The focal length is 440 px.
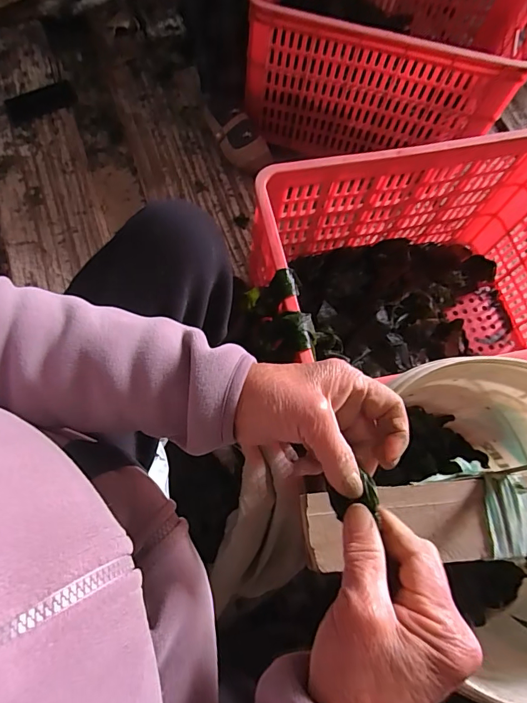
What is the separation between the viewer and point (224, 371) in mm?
260

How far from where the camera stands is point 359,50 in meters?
0.809

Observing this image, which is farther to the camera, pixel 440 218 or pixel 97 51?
pixel 97 51

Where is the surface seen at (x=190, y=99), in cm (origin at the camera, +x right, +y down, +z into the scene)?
(-17.4, -58.9, 99.1)

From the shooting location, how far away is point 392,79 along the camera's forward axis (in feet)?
2.799

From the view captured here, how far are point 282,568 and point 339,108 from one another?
0.874 metres

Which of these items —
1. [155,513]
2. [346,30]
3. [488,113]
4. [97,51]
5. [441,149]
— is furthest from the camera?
[97,51]

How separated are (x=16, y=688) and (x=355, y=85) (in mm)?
1008

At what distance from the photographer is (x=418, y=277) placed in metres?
0.877

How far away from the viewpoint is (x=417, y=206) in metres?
0.811

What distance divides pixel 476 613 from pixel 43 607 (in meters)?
0.617

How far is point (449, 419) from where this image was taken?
677 mm

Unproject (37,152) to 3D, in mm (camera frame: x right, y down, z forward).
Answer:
(-505, -443, 915)

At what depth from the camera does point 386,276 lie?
82.5 cm

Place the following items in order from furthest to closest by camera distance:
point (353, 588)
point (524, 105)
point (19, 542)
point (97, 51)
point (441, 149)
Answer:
point (524, 105) > point (97, 51) > point (441, 149) > point (353, 588) > point (19, 542)

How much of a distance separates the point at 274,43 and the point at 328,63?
110 mm

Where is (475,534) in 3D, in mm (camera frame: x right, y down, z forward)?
(170, 149, 378)

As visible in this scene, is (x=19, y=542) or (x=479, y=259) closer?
(x=19, y=542)

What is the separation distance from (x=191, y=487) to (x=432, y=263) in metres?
0.667

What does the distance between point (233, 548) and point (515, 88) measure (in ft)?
3.008

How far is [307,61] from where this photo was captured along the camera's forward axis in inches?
32.81

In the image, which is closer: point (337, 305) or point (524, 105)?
point (337, 305)

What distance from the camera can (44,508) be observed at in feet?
0.602
